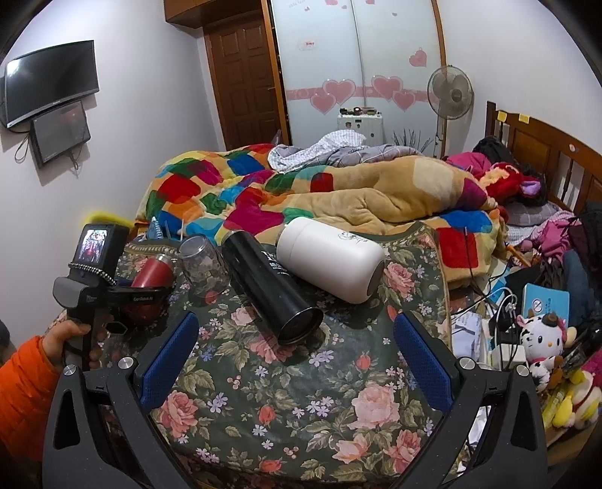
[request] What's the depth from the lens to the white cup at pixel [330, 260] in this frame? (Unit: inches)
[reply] ~10.7 inches.
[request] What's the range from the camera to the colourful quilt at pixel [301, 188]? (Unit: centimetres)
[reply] ~77.5 centimetres.
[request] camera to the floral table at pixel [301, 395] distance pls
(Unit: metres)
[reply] ~0.221 metres.
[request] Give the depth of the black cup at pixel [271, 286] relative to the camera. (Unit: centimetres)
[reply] ~27.2 centimetres.
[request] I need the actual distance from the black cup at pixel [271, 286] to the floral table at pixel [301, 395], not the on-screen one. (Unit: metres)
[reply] ~0.133 metres.
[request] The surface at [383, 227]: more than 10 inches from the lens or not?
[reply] Yes.
